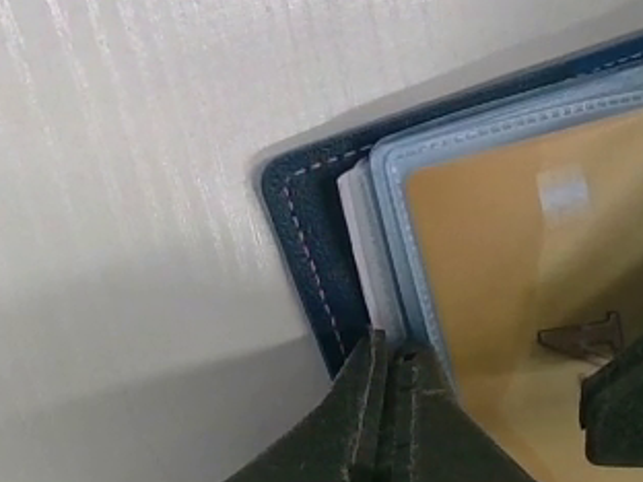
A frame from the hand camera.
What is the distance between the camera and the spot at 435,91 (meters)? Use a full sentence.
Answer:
The spot at 435,91 appears at a camera distance of 0.145 m.
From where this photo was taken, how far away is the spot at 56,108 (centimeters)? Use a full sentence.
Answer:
The spot at 56,108 is at a depth of 12.8 cm.
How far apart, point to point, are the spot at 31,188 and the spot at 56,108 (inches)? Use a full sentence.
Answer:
A string stretched from the spot at 31,188 to the spot at 56,108 would measure 0.5 in.
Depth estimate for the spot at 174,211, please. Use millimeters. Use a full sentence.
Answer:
The spot at 174,211 is at a depth of 136 mm.
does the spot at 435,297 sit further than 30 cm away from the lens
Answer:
no
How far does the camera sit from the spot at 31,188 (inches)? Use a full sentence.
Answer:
The distance from the camera to the spot at 31,188 is 5.1 in.
